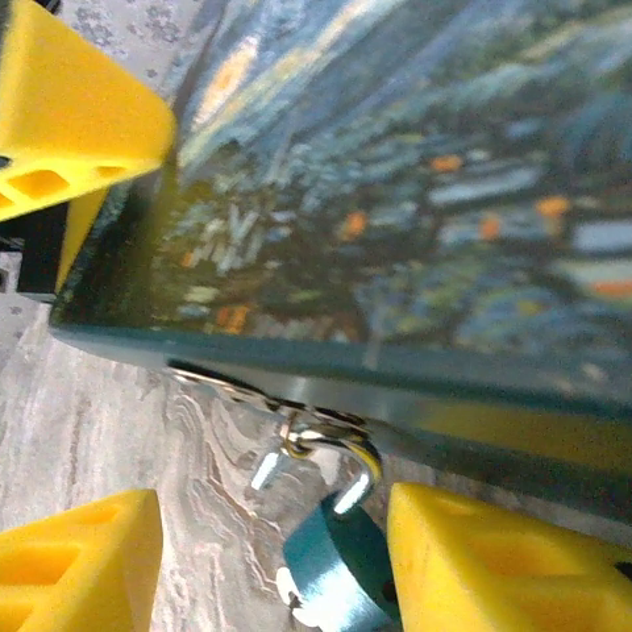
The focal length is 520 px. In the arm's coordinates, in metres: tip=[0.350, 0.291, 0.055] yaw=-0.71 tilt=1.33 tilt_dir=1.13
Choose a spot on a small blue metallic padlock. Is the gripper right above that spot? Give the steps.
Small blue metallic padlock: pixel (335, 570)
Where the gripper would land: (334, 533)
Error right in the image: about -0.002 m
Error up in the image: about -0.007 m
Image right, in the arm's axes = (cos(yaw), sin(yaw)) = (cos(-0.71), sin(-0.71)) = (0.758, -0.652)
Image up, in the arm's axes = (-sin(yaw), cos(yaw)) = (0.652, 0.758)
Move = error right * image right + error up * image up = -0.002 * (0.758, -0.652) + (-0.007) * (0.652, 0.758) = (-0.006, -0.004) m
Goal = tip + move = (0.350, 0.291) + (-0.006, -0.004) = (0.344, 0.287) m
Length of the move = sqrt((-0.006)^2 + (-0.004)^2) = 0.007 m
Lined up (within 0.02 m)? 0.007 < 0.02, so yes
